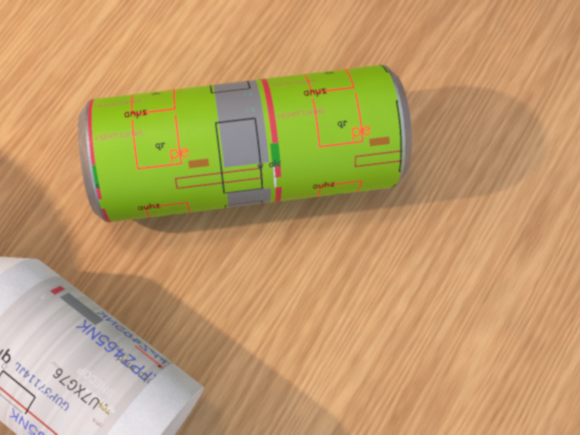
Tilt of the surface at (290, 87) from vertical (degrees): 61 deg
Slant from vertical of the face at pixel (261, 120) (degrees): 87 deg
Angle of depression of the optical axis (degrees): 73 deg
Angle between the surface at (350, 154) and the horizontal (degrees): 43 deg
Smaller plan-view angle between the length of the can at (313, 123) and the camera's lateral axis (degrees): 8 deg
